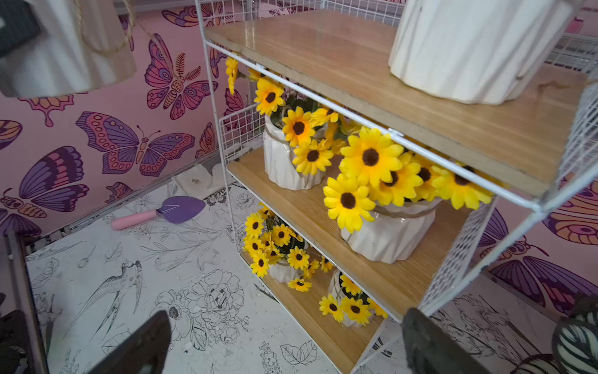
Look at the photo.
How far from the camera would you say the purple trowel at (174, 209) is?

22.7 inches

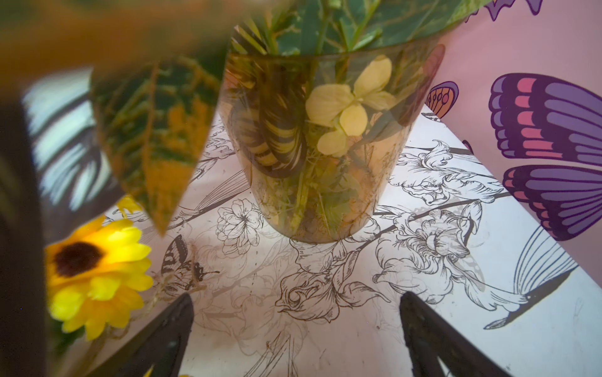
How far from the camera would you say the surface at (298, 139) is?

4.5 inches

